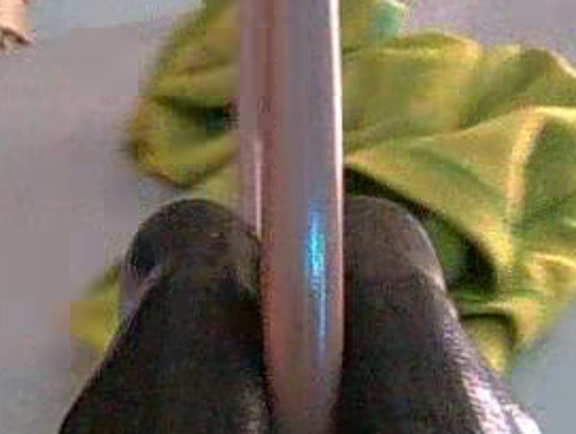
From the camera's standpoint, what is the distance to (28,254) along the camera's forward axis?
1.227 feet

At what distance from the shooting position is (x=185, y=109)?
1.438 feet

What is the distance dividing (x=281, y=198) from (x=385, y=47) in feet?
1.014

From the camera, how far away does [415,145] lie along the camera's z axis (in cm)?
28.9

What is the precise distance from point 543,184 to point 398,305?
0.272 metres

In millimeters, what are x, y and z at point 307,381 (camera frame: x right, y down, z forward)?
(1, 12, 67)

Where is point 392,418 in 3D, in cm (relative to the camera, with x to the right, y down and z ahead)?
(0.7, 1.4, 6.2)

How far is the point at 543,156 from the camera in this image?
32.7cm

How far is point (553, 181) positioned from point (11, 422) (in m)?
0.209

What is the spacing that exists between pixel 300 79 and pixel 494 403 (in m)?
0.031

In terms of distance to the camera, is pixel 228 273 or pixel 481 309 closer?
pixel 228 273

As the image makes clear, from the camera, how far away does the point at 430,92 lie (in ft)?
1.104

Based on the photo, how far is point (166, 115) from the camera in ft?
1.450

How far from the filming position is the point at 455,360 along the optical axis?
0.215 ft

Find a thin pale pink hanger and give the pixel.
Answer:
[296,7]

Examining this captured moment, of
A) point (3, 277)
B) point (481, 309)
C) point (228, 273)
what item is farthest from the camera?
point (3, 277)

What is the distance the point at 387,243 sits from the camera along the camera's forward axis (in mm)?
79
